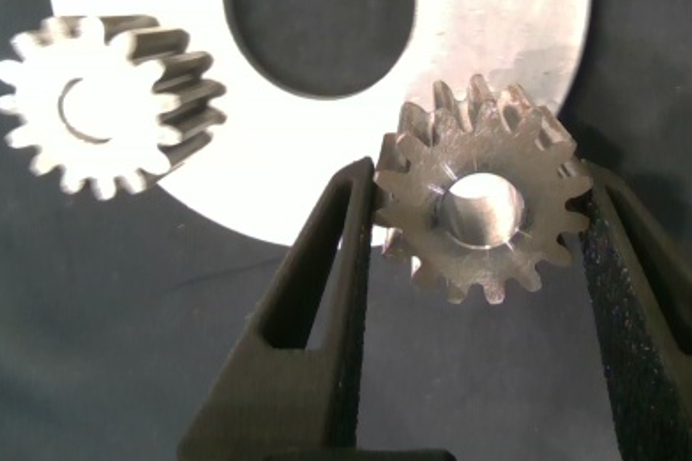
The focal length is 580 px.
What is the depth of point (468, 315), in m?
0.188
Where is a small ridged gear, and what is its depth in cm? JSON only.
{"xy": [486, 135], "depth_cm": 10.4}
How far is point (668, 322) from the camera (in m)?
0.090
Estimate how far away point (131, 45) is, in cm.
12.4
